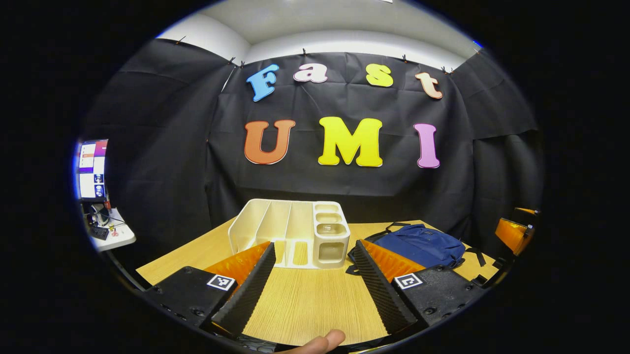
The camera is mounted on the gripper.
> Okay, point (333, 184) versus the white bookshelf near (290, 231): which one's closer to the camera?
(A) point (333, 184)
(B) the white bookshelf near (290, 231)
(B) the white bookshelf near (290, 231)
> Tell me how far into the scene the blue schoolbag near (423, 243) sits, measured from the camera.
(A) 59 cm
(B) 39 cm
(B) 39 cm
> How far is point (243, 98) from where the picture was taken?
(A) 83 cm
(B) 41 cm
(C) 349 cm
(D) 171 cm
(A) 83 cm
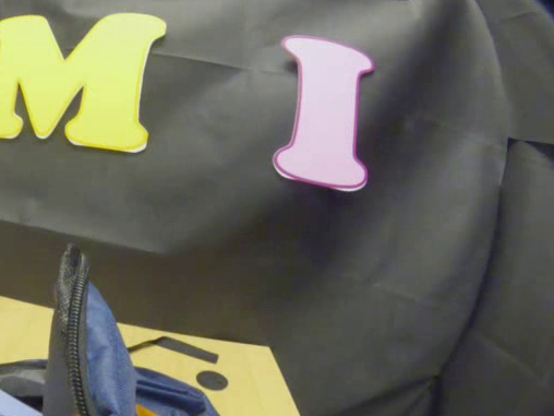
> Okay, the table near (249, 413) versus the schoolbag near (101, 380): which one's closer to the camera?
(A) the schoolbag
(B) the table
(A) the schoolbag
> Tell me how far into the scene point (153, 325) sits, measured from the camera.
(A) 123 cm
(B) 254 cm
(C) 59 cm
(C) 59 cm
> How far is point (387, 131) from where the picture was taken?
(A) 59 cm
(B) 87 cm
(A) 59 cm
